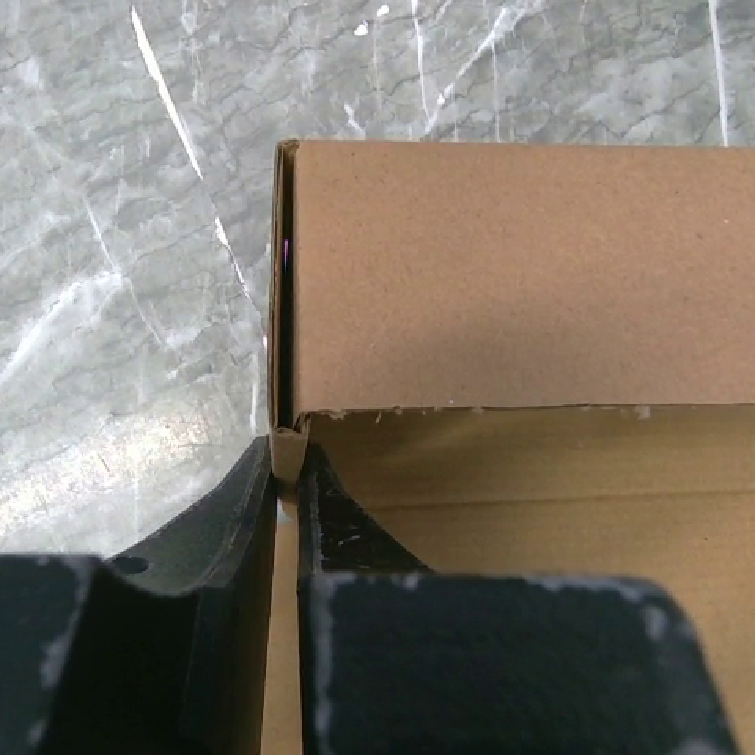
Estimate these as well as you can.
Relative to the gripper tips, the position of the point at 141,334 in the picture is higher.
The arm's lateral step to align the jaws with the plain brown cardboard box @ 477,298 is 0.031m to the right.
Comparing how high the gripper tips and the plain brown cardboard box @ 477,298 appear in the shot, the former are lower.
